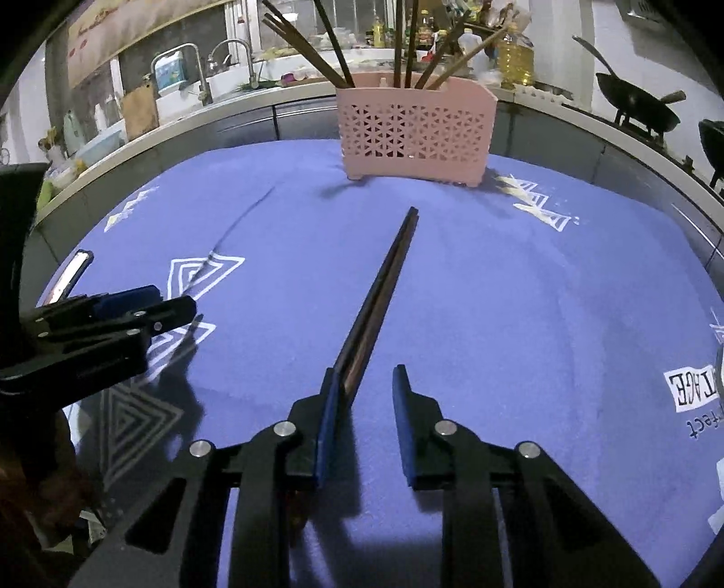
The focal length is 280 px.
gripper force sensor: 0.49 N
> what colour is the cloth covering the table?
blue
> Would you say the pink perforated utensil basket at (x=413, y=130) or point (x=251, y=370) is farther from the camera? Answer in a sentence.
Of the pink perforated utensil basket at (x=413, y=130) and point (x=251, y=370), the more distant from the viewpoint is the pink perforated utensil basket at (x=413, y=130).
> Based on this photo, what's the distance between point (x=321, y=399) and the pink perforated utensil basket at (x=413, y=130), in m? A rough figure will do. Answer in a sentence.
A straight line from point (x=321, y=399) to the pink perforated utensil basket at (x=413, y=130) would be 0.26 m long.
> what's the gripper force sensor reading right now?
the gripper force sensor reads 0.49 N.
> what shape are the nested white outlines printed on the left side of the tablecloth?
triangles
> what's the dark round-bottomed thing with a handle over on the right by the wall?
a wok
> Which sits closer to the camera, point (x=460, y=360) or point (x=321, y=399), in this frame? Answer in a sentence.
Of point (x=321, y=399) and point (x=460, y=360), the one nearer the lens is point (x=321, y=399).
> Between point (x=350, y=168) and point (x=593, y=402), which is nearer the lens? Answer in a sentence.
In this photo, of point (x=593, y=402) and point (x=350, y=168), the one closer to the camera is point (x=593, y=402).
